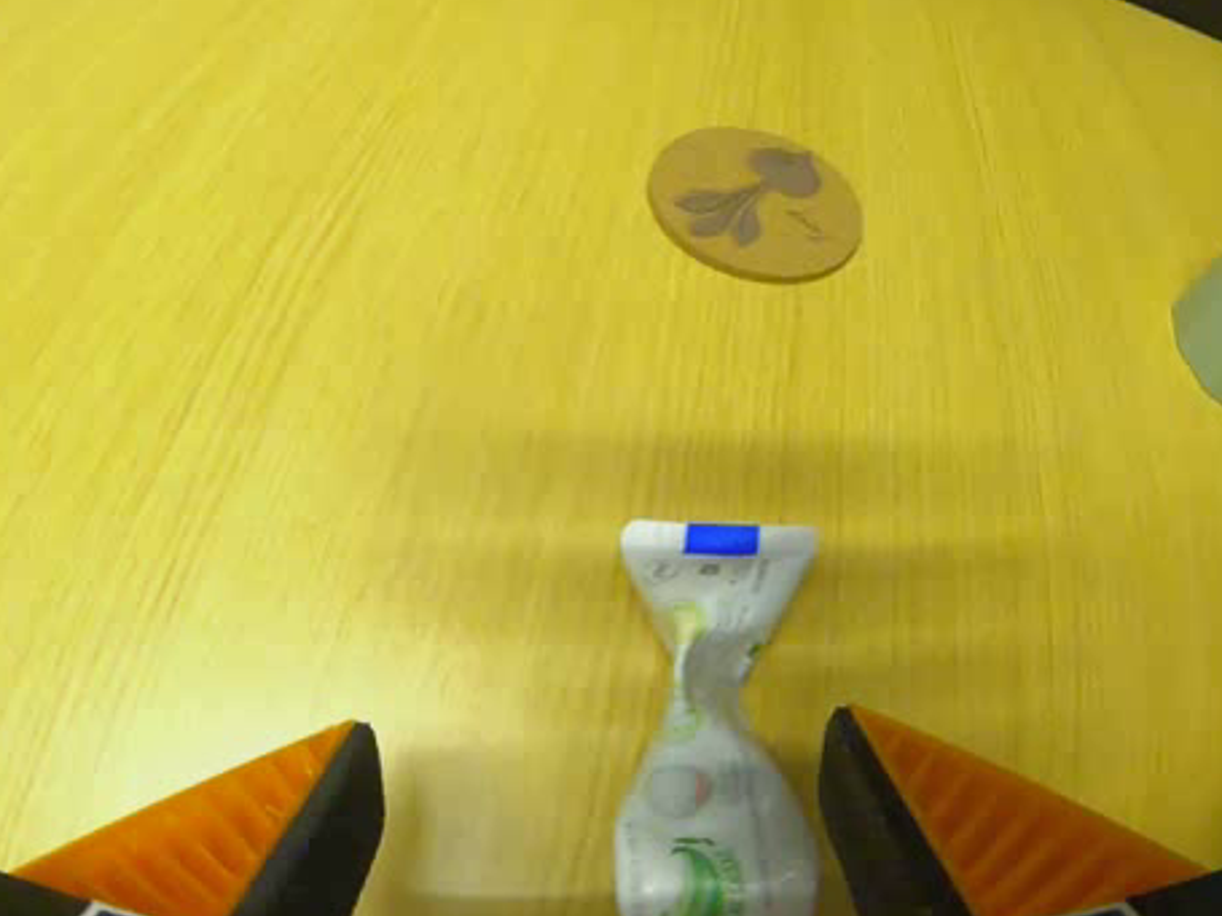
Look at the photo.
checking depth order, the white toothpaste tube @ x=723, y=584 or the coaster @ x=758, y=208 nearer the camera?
The white toothpaste tube

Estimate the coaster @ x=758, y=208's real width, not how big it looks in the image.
8.1 cm

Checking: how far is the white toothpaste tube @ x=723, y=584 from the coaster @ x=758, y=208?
16.6 cm

